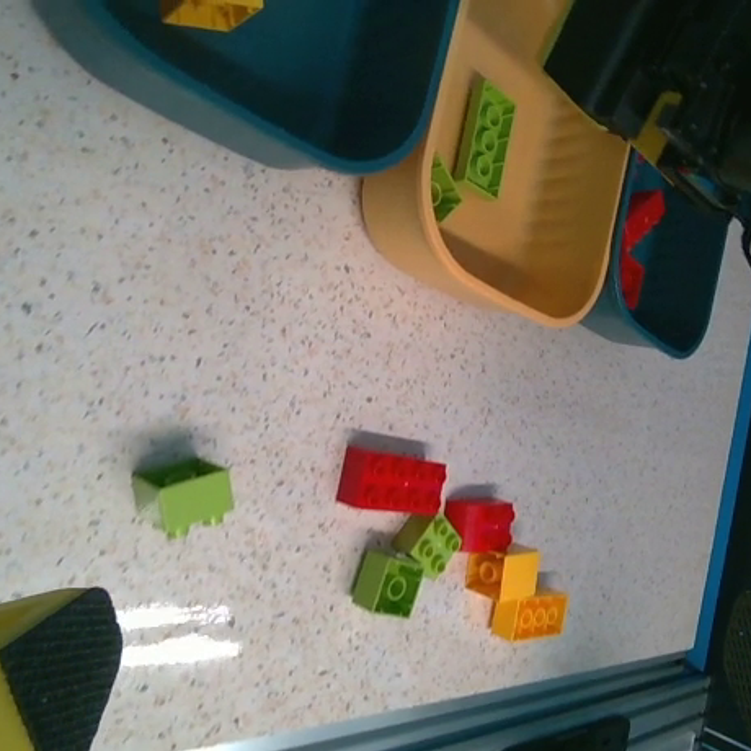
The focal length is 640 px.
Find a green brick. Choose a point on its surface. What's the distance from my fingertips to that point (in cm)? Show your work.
Where the fingertips would meet: at (421, 624), depth: about 9.3 cm
Green brick: at (389, 578), depth: about 36.1 cm
Forward = object depth - fingertip depth = 36.1 - 9.3 = 26.8 cm
Right of the fingertips: about -1.5 cm
Down from the fingertips: about 7.3 cm
Straight-line distance = sqrt(forward^2 + right^2 + down^2) = sqrt(26.8^2 + (-1.5)^2 + 7.3^2) = 27.8 cm
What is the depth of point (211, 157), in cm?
28.8
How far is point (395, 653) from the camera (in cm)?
39.8
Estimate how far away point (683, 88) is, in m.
0.24
